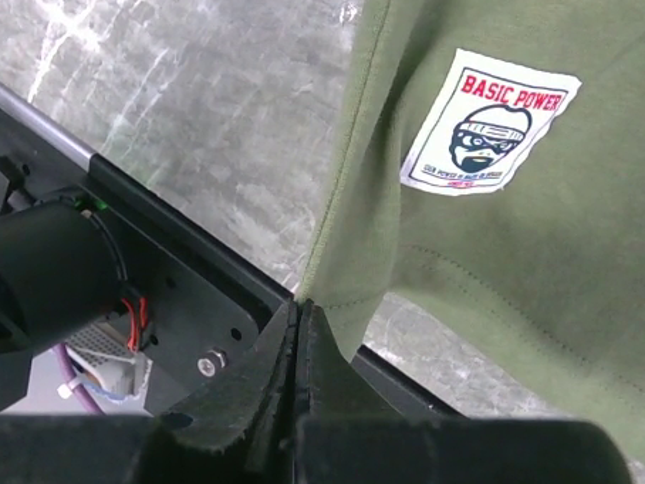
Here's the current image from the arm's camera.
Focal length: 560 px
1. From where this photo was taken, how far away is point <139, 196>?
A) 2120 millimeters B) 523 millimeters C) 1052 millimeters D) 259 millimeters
D
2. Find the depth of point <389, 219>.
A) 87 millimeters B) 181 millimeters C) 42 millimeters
B
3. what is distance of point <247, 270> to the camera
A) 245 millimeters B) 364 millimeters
A
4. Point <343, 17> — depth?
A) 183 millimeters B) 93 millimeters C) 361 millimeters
A
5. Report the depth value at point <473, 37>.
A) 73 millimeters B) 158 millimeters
B
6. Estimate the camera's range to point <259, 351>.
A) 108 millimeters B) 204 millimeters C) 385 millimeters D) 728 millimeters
A
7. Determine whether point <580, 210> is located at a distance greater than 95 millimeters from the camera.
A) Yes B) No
A
